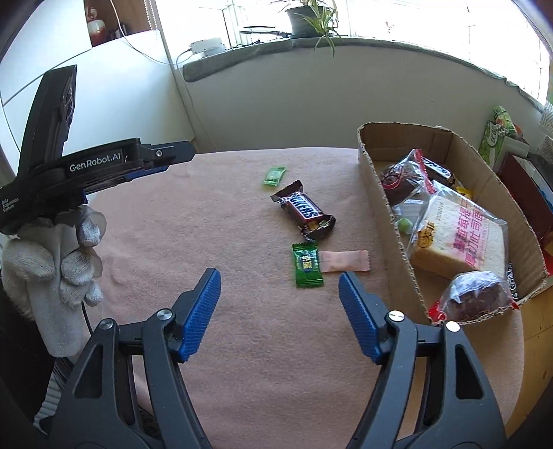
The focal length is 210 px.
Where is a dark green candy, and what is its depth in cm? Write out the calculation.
Location: (307, 265)
Opposite edges: (294, 266), (318, 263)
Size in the image = √((318 - 294)² + (266 - 263)²) = 24 px
Physical size ≈ 2.3 cm
Depth = focal length × physical size / size in the image = 210 × 2.3 / 24 = 20.1 cm
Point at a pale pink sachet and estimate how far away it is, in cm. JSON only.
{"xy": [344, 261], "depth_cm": 19.0}
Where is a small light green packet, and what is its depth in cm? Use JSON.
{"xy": [275, 175], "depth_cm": 30.0}
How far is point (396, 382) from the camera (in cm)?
4.1
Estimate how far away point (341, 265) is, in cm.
18.9
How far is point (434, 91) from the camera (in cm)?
45.3
